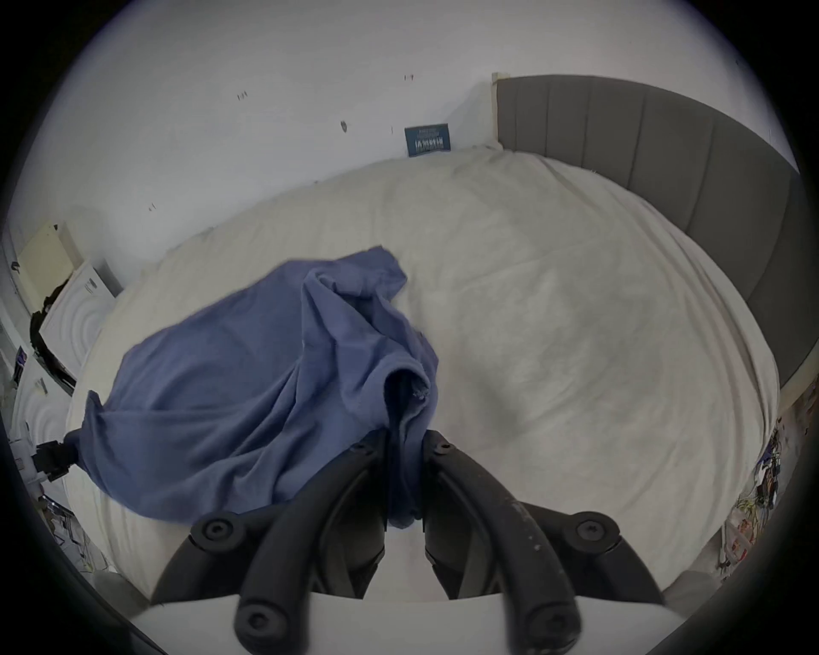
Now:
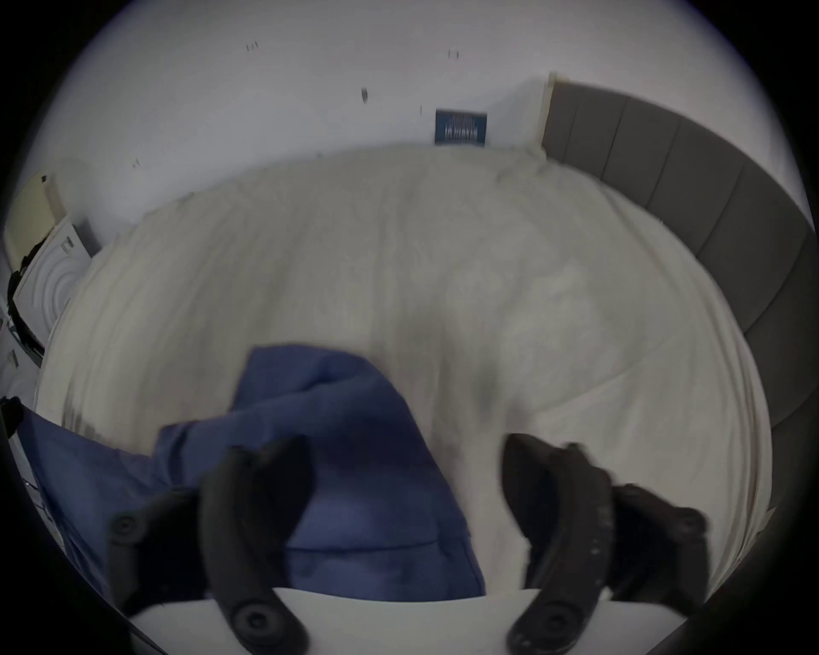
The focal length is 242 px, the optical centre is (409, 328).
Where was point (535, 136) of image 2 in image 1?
[491, 133]
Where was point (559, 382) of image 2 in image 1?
[486, 262]
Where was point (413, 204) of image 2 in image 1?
[393, 199]
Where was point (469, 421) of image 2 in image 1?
[431, 283]
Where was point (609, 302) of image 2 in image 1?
[529, 224]
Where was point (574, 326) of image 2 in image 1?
[498, 238]
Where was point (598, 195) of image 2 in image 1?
[539, 166]
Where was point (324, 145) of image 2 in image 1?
[319, 173]
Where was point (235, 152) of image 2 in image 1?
[244, 188]
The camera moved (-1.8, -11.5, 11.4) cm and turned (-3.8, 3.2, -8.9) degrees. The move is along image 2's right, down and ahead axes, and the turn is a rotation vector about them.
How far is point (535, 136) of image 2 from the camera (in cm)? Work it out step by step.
Same point in image 1: (491, 133)
Lens distortion: too large to triangulate
Depth by eye ≈ 58.3 cm
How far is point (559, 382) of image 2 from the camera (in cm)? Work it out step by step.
Same point in image 1: (486, 262)
Lens distortion: too large to triangulate
Depth by eye ≈ 14.3 cm
